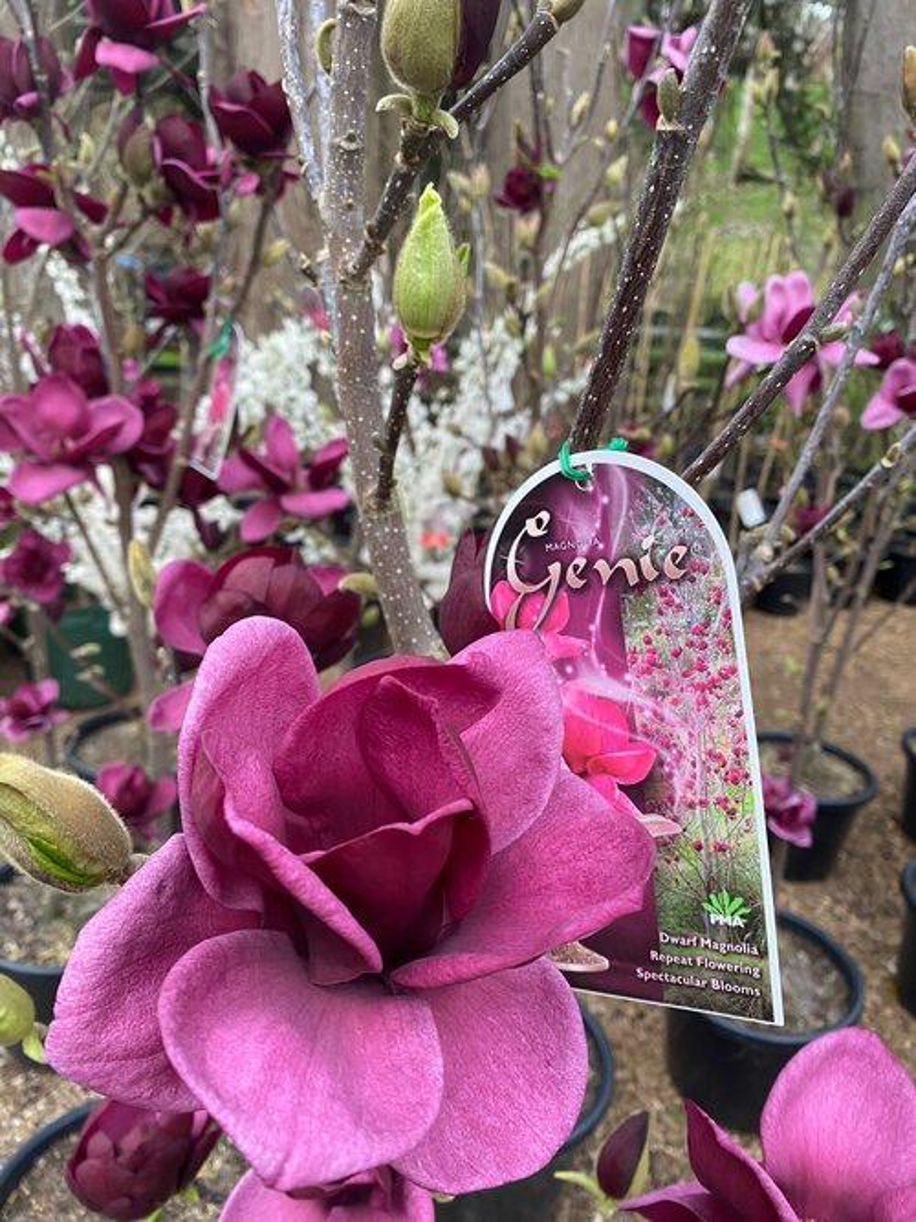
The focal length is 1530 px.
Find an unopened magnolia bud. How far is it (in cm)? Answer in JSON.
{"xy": [429, 277], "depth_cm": 43.4}
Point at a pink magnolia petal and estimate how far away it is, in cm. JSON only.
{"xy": [299, 1059], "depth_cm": 34.4}
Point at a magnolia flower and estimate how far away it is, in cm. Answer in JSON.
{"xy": [361, 916], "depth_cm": 37.2}
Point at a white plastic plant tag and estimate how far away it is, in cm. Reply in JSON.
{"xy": [651, 715], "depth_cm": 45.1}
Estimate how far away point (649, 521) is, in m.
0.44
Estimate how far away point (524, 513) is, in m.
0.45
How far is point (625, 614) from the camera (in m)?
0.45
